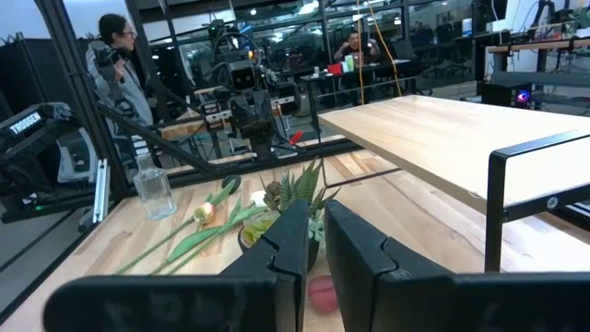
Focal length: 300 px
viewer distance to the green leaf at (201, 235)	49.1cm
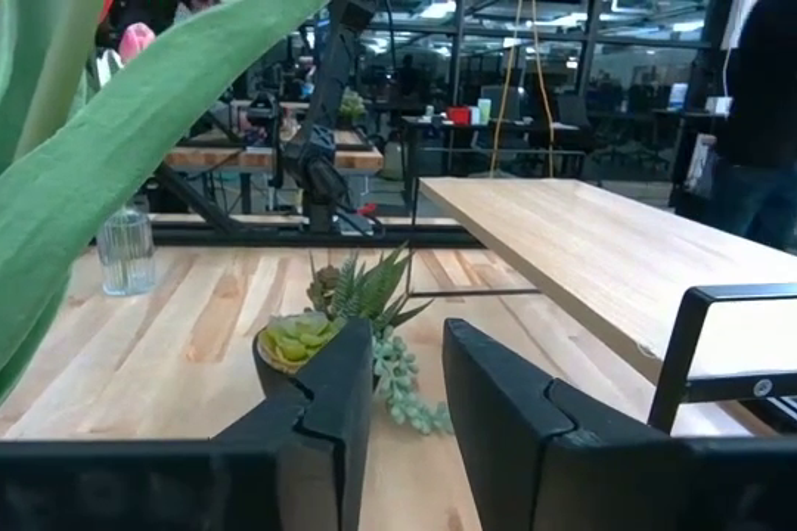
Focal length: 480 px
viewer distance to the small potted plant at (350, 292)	36.4cm
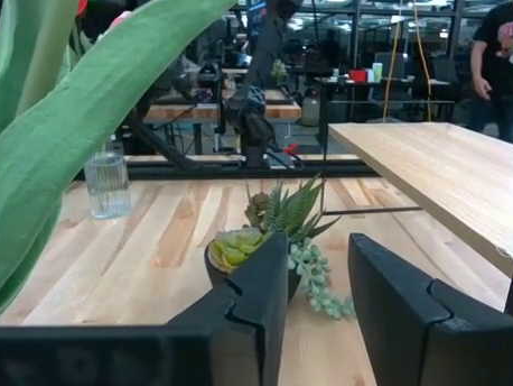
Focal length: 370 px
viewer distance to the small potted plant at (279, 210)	36.5cm
